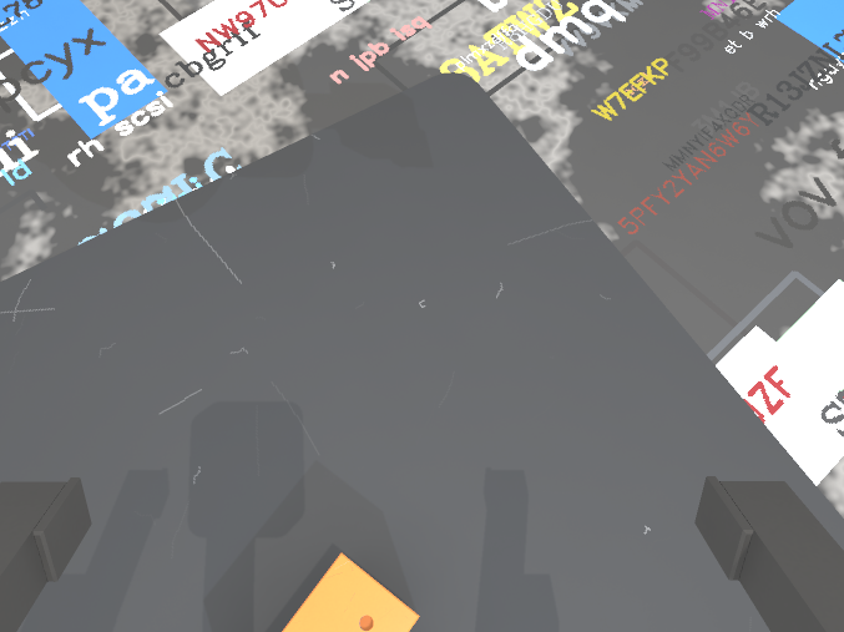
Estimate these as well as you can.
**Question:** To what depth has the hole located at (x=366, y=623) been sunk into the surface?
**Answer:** 5mm.

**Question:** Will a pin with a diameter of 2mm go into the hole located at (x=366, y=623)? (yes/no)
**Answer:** Yes.

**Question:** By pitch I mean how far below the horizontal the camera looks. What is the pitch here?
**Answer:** 65°.

